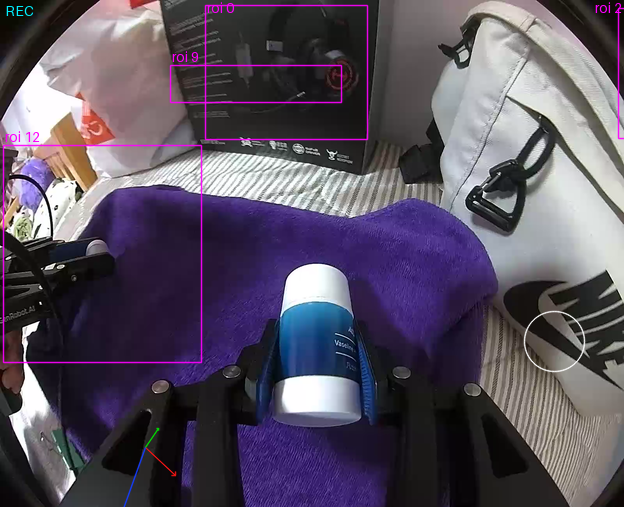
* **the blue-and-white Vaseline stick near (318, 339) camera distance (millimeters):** 90
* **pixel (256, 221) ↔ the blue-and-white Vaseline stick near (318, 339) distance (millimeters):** 91
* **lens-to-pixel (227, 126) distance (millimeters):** 216
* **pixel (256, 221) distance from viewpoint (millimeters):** 150
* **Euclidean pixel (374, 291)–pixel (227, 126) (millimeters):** 225
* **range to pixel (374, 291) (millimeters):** 145
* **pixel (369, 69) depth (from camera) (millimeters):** 129
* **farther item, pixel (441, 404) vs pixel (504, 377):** pixel (504, 377)
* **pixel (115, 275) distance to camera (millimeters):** 160
